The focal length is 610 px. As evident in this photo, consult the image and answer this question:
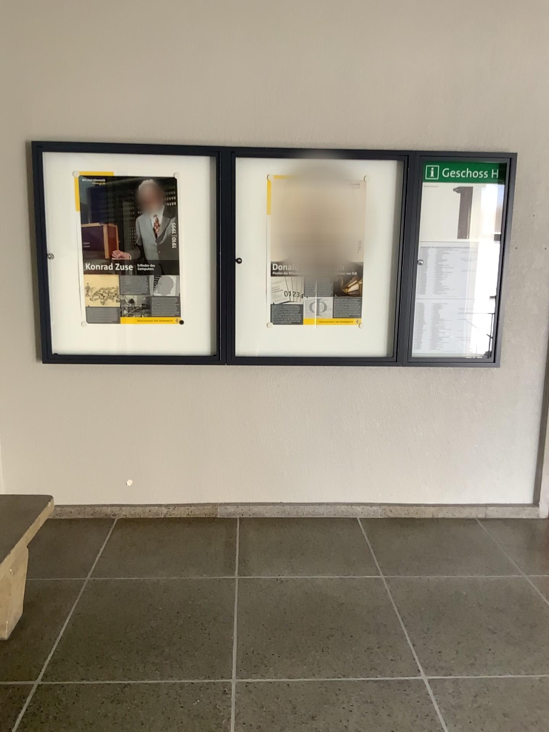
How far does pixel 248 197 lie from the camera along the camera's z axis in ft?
10.4

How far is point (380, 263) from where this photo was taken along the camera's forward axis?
10.7ft

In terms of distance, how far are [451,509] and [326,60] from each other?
8.28 feet

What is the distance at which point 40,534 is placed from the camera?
3.20 metres

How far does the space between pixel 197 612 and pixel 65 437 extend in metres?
1.33

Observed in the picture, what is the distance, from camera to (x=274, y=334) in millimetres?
3320

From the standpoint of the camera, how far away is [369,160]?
3172mm

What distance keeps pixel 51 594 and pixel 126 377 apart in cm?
116

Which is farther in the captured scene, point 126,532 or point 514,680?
point 126,532

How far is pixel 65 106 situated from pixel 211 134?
2.41ft

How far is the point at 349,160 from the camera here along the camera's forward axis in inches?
125

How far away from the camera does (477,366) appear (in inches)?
134

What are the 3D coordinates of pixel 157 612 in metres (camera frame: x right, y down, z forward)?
(-0.49, 1.02, 2.52)

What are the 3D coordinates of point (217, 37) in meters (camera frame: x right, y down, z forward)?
(-0.29, -1.62, 3.03)

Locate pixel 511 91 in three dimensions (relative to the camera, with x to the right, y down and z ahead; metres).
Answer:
(1.21, -1.40, 3.14)

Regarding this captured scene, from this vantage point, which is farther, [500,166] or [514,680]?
[500,166]

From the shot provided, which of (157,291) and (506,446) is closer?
(157,291)

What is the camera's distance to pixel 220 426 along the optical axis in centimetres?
339

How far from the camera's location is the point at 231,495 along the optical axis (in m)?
3.46

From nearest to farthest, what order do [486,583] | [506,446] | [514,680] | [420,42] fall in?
[514,680] → [486,583] → [420,42] → [506,446]

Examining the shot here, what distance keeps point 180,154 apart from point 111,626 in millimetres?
2231

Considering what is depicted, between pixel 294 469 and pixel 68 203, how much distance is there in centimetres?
187

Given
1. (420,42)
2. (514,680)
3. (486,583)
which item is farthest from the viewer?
(420,42)
